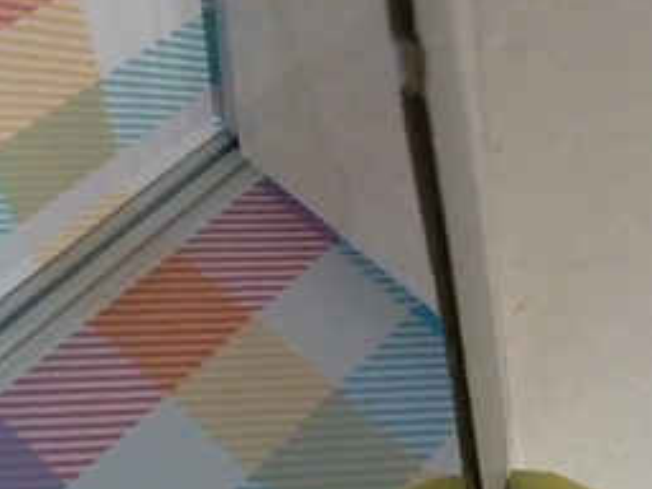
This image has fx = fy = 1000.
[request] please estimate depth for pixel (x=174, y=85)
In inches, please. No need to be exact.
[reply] Roughly 30 in
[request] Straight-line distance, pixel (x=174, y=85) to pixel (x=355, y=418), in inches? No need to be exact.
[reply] Roughly 11 in
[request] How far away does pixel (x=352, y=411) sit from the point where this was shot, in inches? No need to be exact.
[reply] Roughly 30 in
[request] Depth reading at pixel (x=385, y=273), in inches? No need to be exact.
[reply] Roughly 32 in
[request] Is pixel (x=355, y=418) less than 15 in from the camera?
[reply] No
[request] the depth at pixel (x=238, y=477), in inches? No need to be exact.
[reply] Roughly 29 in
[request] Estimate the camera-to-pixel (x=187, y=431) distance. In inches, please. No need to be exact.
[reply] Roughly 30 in
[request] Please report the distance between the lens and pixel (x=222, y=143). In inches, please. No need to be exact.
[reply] Roughly 33 in
